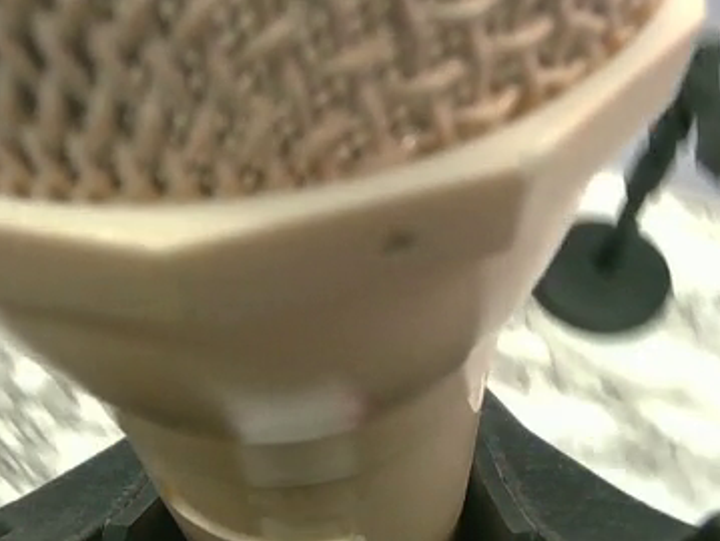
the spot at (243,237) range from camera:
2 inches
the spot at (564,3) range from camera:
2 inches
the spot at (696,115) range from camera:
17 inches
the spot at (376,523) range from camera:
3 inches
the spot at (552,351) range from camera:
22 inches
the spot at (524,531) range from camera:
3 inches
